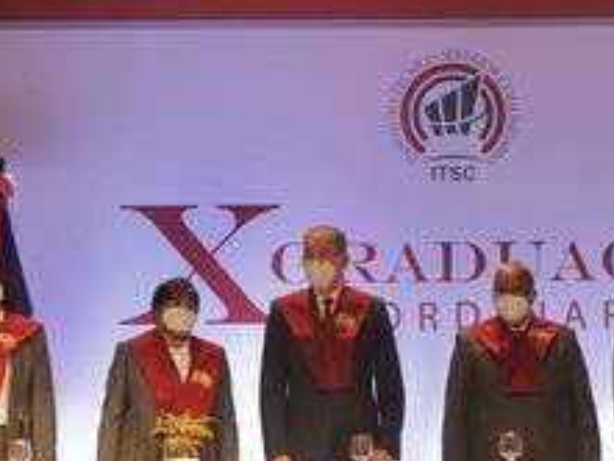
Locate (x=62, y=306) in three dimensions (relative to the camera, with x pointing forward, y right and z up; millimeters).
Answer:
(8762, -1195, -376)

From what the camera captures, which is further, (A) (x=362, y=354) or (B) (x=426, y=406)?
(B) (x=426, y=406)

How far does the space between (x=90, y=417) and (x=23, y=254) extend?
880 millimetres

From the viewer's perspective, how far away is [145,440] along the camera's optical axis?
20.2 ft

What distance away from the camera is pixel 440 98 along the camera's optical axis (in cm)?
887

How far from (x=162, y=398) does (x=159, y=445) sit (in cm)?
17

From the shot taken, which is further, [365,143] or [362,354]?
[365,143]

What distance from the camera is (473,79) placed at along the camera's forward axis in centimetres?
887

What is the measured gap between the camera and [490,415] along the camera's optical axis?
20.7ft

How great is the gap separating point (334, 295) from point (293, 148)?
7.74ft

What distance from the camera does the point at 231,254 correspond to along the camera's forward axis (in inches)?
345

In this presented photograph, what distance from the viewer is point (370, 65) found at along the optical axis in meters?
8.92

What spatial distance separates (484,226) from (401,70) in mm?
897

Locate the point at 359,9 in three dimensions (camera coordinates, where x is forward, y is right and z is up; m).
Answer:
(8.93, 0.27, 1.11)

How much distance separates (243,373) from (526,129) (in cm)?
187

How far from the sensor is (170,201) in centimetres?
883

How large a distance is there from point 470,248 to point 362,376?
232cm

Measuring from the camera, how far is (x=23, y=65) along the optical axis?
8944mm

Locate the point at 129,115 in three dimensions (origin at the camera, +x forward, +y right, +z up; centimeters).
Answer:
(892, -88, 57)

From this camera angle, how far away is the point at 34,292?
28.8ft
